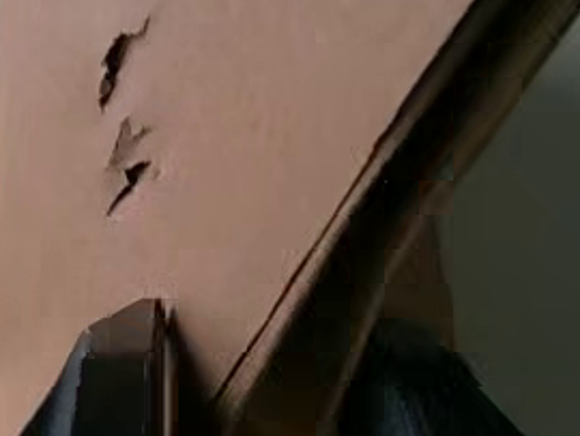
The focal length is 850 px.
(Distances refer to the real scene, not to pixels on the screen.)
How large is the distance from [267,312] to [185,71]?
0.105 feet

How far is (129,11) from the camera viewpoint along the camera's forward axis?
0.106 m

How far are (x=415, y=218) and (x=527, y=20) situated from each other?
17 millimetres

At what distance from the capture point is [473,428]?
0.070m

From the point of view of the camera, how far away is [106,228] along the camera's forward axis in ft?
0.345

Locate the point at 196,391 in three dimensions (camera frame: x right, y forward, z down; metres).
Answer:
(-0.009, 0.082, 0.017)

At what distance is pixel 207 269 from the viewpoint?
84mm

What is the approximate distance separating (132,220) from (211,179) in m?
0.017

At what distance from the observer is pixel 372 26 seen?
0.069 meters

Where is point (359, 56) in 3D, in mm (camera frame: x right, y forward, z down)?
(5, 70, -13)

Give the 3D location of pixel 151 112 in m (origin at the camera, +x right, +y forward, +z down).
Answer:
(-0.016, 0.099, -0.012)

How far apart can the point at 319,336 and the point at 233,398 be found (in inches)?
0.40

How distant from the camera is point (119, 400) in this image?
6.8cm

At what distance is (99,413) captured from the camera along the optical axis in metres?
0.067

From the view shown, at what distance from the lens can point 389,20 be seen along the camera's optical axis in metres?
0.067

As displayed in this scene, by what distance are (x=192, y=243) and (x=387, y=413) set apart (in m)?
0.028

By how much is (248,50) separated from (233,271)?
2.2cm

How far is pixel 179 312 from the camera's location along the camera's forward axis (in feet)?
0.285
